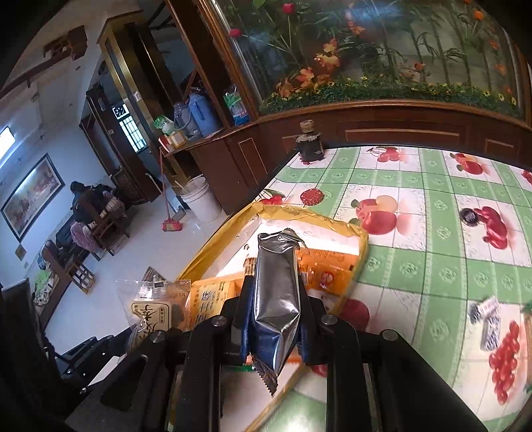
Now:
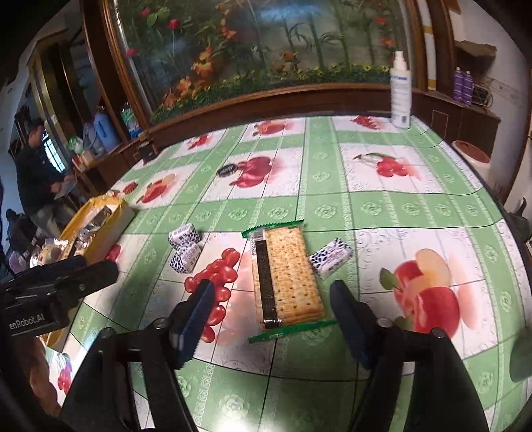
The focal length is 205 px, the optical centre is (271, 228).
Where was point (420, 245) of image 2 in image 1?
out of view
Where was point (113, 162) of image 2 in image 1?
[211, 147]
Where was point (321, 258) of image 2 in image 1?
out of view
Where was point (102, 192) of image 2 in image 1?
[191, 176]
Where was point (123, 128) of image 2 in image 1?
[226, 112]
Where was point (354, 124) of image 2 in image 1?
[526, 181]
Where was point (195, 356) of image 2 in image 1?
out of view
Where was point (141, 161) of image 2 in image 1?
[295, 157]
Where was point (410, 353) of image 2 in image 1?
on the gripper
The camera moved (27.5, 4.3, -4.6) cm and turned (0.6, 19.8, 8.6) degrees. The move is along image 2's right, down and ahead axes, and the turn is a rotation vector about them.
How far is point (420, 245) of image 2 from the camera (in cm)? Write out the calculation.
Match in image 1: out of view, so can't triangulate
Estimated depth ≈ 15.7 cm
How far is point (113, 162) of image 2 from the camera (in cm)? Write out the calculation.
Match in image 1: (211, 147)
Lens distortion: too large to triangulate
Estimated depth ≈ 114.4 cm
